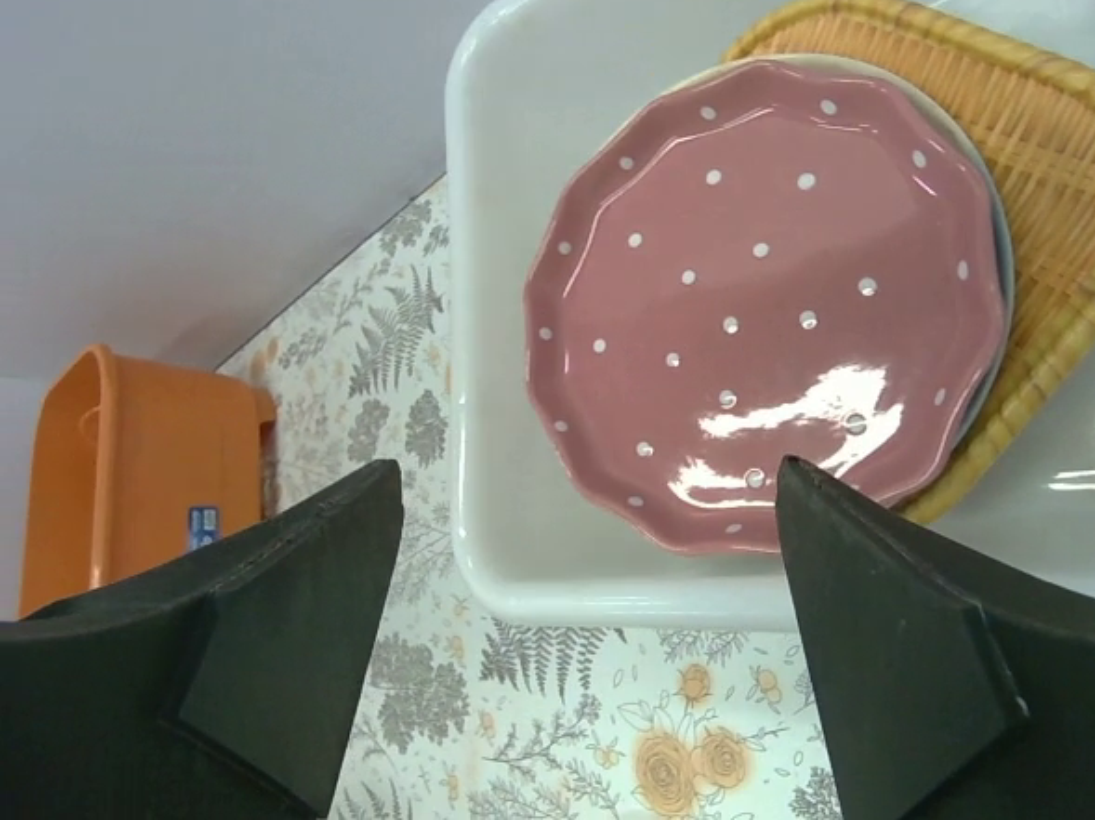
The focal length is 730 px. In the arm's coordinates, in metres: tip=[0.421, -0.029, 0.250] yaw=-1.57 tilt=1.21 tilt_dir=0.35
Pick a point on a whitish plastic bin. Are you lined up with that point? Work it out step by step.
Whitish plastic bin: at (1084, 504)
Spot straight below the gripper: (955, 506)
Gap right in the image ≈ 0.049 m
Gap up in the image ≈ -0.001 m
Image right, in the arm's axes = (cos(yaw), sin(yaw)) = (cos(-1.57), sin(-1.57)) = (0.001, -1.000)
Image up, in the arm's axes = (-sin(yaw), cos(yaw)) = (1.000, 0.001)
Move = gap right · image right + gap up · image up = 0.049 · (0.001, -1.000) + (-0.001) · (1.000, 0.001) = (-0.001, -0.049) m
Target = tip + move = (0.421, -0.029) + (-0.001, -0.049) = (0.420, -0.078) m
Distance to move = √((-0.001)² + (-0.049)²) = 0.049 m
Lined up (within 0.02 m)? 0.049 ≥ 0.02, so no
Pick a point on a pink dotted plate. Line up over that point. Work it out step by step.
Pink dotted plate: at (763, 285)
Spot straight below the gripper: (955, 506)
Gap right in the image ≈ -0.036 m
Gap up in the image ≈ 0.085 m
Image right, in the arm's axes = (cos(yaw), sin(yaw)) = (cos(-1.57), sin(-1.57)) = (0.001, -1.000)
Image up, in the arm's axes = (-sin(yaw), cos(yaw)) = (1.000, 0.001)
Move = gap right · image right + gap up · image up = -0.036 · (0.001, -1.000) + 0.085 · (1.000, 0.001) = (0.085, 0.036) m
Target = tip + move = (0.421, -0.029) + (0.085, 0.036) = (0.506, 0.007) m
Distance to move = √(0.085² + 0.036²) = 0.092 m
Already lined up (within 0.02 m)? 0.092 ≥ 0.02, so no
